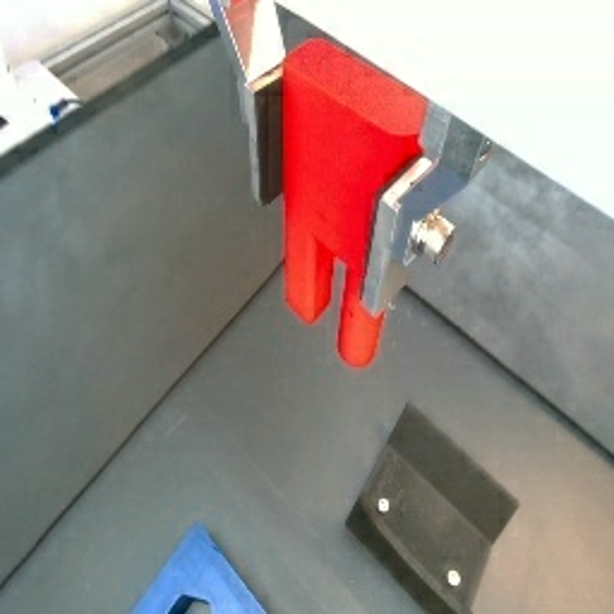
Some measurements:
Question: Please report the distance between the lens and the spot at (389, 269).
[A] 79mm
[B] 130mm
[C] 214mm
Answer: [B] 130mm

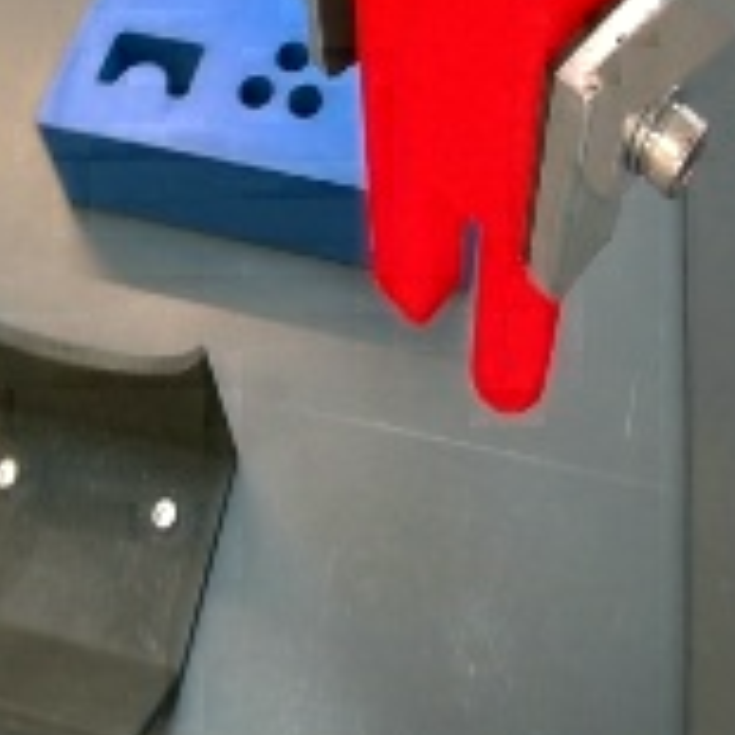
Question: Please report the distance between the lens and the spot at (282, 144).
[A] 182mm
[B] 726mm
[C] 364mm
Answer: [C] 364mm

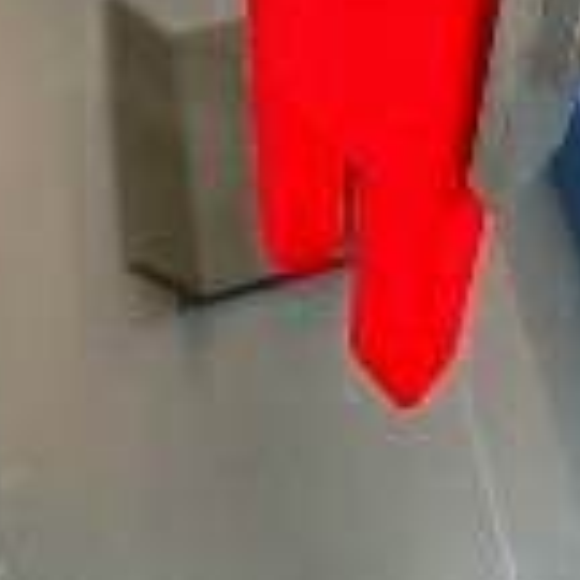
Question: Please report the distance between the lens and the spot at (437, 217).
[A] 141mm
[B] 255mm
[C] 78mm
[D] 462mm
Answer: [A] 141mm

